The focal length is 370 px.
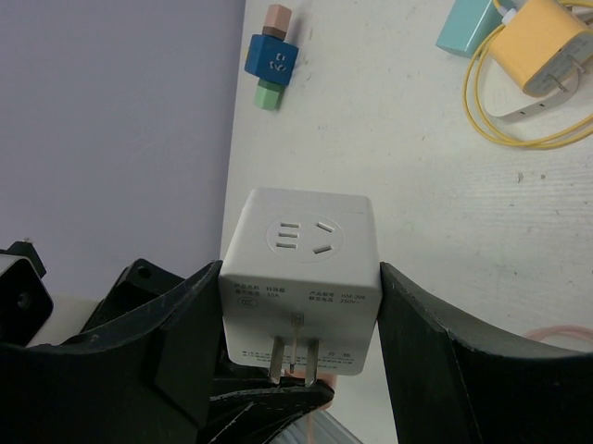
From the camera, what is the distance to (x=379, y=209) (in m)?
0.378

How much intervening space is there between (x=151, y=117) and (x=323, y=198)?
695 millimetres

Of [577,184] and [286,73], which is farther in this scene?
[286,73]

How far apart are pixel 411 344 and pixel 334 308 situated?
4.1cm

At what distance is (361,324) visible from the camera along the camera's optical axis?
13.7cm

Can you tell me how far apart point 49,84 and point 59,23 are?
0.370 ft

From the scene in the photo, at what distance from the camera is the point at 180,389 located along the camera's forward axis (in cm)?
9.5

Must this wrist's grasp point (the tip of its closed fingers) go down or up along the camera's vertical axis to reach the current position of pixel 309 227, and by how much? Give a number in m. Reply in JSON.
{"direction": "up", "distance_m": 0.018}

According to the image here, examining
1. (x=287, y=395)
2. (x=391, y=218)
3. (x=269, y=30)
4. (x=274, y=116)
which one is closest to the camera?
(x=287, y=395)

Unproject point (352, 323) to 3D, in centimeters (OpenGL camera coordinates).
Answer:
(1.8, -3.6, -13.7)

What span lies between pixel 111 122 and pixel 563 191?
29.18 inches

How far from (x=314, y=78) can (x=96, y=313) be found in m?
0.428

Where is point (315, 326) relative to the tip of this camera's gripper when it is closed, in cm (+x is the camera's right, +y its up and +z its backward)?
(0.6, -2.0, 1.0)

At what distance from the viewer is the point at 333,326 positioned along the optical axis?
13.9cm

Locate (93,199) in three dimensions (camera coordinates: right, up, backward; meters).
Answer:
(-0.405, 0.055, -0.695)

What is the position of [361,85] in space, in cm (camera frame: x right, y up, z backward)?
(6.7, 16.5, -42.0)

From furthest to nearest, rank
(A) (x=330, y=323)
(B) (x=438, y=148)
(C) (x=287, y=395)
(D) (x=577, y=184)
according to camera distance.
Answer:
(B) (x=438, y=148) > (D) (x=577, y=184) > (C) (x=287, y=395) > (A) (x=330, y=323)

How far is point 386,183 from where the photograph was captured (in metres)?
0.371

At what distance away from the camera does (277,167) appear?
23.19 inches

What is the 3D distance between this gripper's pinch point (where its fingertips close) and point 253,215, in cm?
3.0

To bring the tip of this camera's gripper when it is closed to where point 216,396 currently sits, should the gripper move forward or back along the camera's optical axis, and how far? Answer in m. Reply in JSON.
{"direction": "forward", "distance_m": 0.019}

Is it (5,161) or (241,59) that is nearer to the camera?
(5,161)

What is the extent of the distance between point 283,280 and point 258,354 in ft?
0.159

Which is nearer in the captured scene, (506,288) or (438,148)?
(506,288)

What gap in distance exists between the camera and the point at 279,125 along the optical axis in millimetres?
598

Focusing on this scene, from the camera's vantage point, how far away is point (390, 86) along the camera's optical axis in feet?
1.238

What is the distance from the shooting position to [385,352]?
5.02 inches
